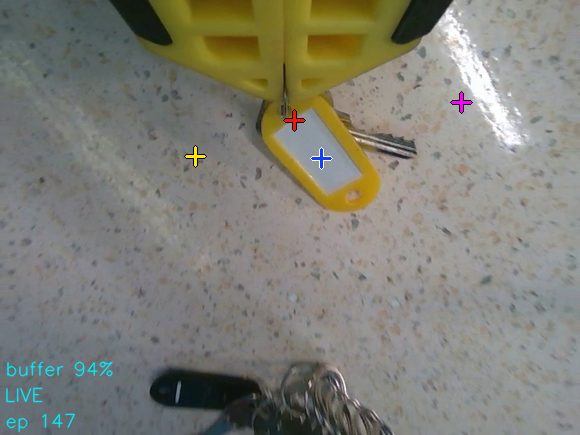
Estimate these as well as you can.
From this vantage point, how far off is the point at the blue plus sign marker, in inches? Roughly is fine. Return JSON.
{"estimate_in": 4}
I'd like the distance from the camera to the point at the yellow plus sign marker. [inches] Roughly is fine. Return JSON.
{"estimate_in": 5}
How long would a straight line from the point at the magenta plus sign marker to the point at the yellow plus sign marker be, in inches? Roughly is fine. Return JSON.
{"estimate_in": 3}
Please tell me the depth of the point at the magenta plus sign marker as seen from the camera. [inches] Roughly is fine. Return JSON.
{"estimate_in": 4}
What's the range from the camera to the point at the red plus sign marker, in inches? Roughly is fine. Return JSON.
{"estimate_in": 4}
